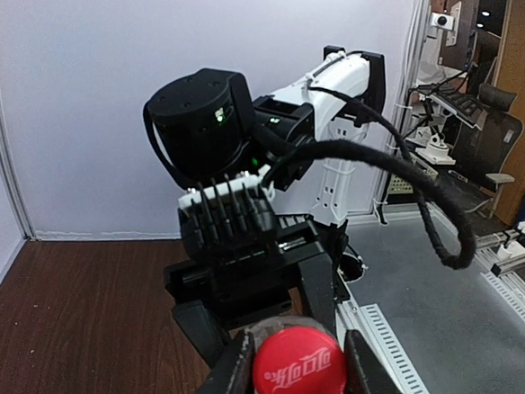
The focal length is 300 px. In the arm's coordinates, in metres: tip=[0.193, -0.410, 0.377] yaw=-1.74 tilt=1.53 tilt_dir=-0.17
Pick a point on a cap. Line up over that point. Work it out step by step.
Cap: at (298, 362)
Where the gripper would land: (298, 344)
Gap right in the image ≈ -0.001 m
Gap up in the image ≈ -0.012 m
Image right, in the arm's axes = (cos(yaw), sin(yaw)) = (cos(-1.74), sin(-1.74)) = (-0.168, -0.986)
Image up, in the arm's axes = (-sin(yaw), cos(yaw)) = (0.986, -0.168)
Move = gap right * image right + gap up * image up = -0.001 * (-0.168, -0.986) + (-0.012) * (0.986, -0.168) = (-0.012, 0.003) m
Target = tip + move = (0.193, -0.410) + (-0.012, 0.003) = (0.181, -0.407) m
Length of the move = sqrt((-0.012)^2 + 0.003^2) = 0.012 m
Lined up already (within 0.02 m)? 0.012 < 0.02, so yes
